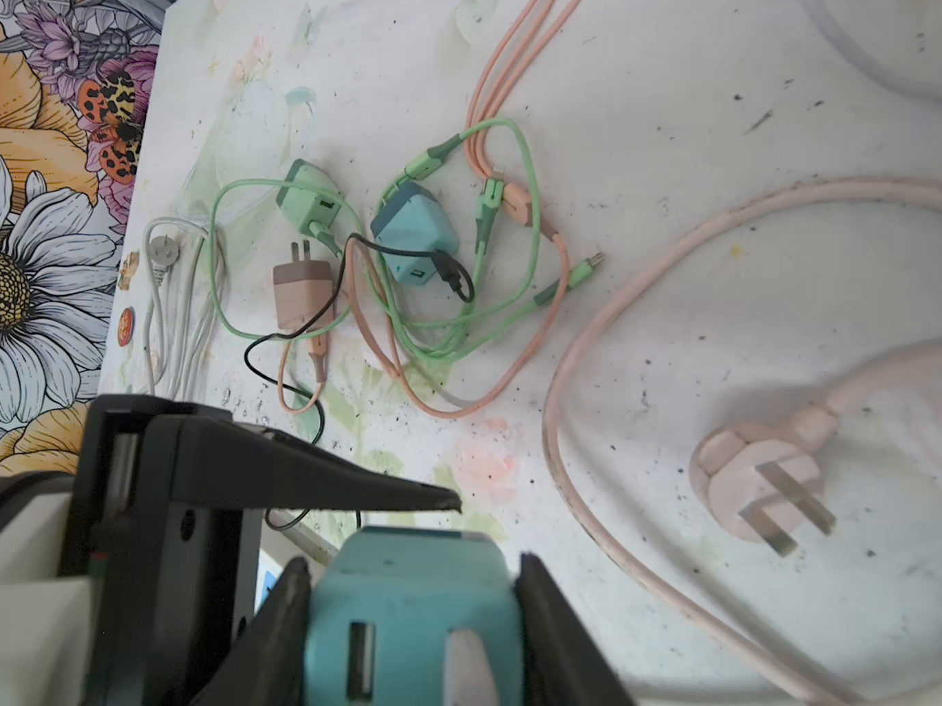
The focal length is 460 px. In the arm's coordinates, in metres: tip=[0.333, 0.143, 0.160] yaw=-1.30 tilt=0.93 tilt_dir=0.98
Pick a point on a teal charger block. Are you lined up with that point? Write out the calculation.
Teal charger block: at (410, 603)
Spot straight below the gripper: (409, 582)
Gap right in the image ≈ 0.007 m
Gap up in the image ≈ 0.000 m
Image right, in the arm's axes = (cos(yaw), sin(yaw)) = (cos(-1.30), sin(-1.30)) = (0.267, -0.964)
Image up, in the arm's axes = (-sin(yaw), cos(yaw)) = (0.964, 0.267)
Move = gap right × image right + gap up × image up = 0.007 × (0.267, -0.964) + 0.000 × (0.964, 0.267) = (0.002, -0.007) m
Goal = tip + move = (0.333, 0.143) + (0.002, -0.007) = (0.335, 0.136) m
Distance to move = √(0.002² + (-0.007)²) = 0.007 m
Lined up (within 0.02 m)? 0.007 < 0.02, so yes
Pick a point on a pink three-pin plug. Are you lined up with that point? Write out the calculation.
Pink three-pin plug: at (759, 490)
Spot straight below the gripper: (409, 582)
Gap right in the image ≈ 0.050 m
Gap up in the image ≈ 0.007 m
Image right, in the arm's axes = (cos(yaw), sin(yaw)) = (cos(-1.30), sin(-1.30)) = (0.267, -0.964)
Image up, in the arm's axes = (-sin(yaw), cos(yaw)) = (0.964, 0.267)
Move = gap right × image right + gap up × image up = 0.050 × (0.267, -0.964) + 0.007 × (0.964, 0.267) = (0.020, -0.046) m
Goal = tip + move = (0.333, 0.143) + (0.020, -0.046) = (0.353, 0.097) m
Distance to move = √(0.020² + (-0.046)²) = 0.050 m
Lined up (within 0.02 m)? 0.050 ≥ 0.02, so no
